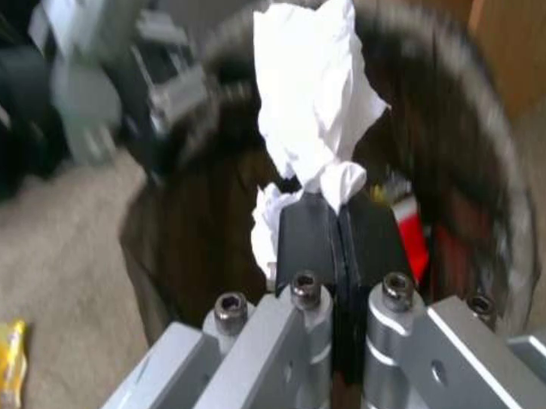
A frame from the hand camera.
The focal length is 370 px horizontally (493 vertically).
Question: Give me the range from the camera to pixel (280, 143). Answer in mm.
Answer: about 131 mm

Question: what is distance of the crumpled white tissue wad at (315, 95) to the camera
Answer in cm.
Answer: about 12.7 cm

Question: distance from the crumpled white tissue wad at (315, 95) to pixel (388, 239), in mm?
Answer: about 45 mm

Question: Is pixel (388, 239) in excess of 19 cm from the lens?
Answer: no

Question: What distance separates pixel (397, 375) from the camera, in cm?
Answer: about 9.2 cm

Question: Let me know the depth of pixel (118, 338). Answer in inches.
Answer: about 25.8 in

